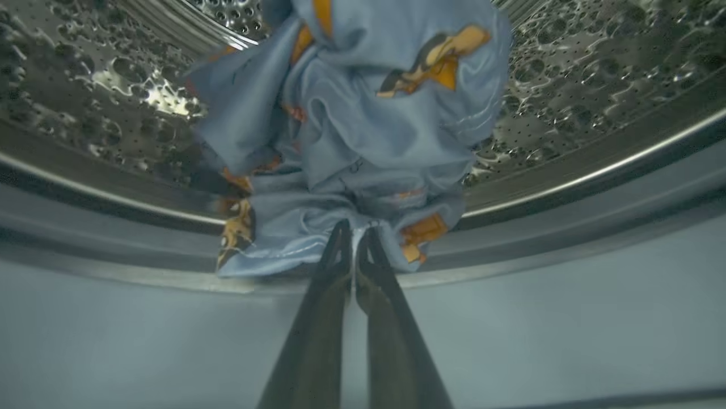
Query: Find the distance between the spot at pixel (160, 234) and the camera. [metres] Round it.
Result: It's about 0.14 m away.
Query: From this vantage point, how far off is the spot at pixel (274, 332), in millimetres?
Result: Roughly 139 mm.
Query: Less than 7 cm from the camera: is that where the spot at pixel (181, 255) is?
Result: no
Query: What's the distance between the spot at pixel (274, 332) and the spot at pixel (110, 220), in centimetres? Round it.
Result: It's about 10 cm.
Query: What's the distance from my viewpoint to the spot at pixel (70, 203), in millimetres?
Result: Maybe 128 mm.
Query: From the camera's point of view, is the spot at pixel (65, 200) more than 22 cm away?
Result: no
